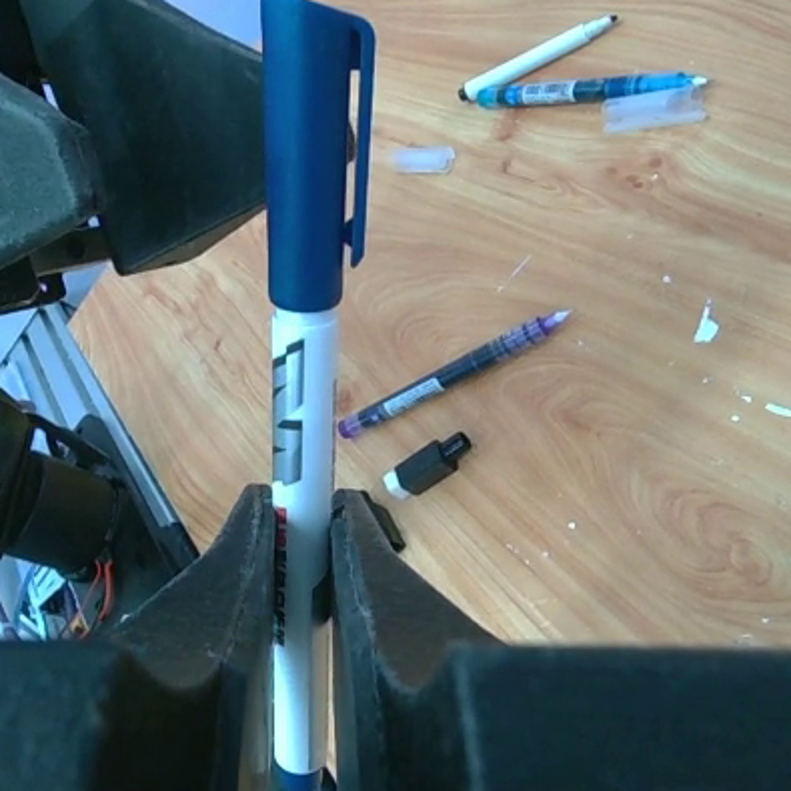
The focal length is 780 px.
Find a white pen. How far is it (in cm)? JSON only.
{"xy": [539, 57], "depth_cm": 38.8}
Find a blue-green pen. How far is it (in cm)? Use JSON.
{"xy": [589, 91], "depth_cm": 35.4}
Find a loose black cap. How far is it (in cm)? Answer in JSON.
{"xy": [429, 463], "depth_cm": 32.7}
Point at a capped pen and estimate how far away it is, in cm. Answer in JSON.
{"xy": [295, 427], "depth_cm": 12.0}
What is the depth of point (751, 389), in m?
0.261
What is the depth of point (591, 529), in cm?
28.0
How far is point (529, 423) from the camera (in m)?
0.316
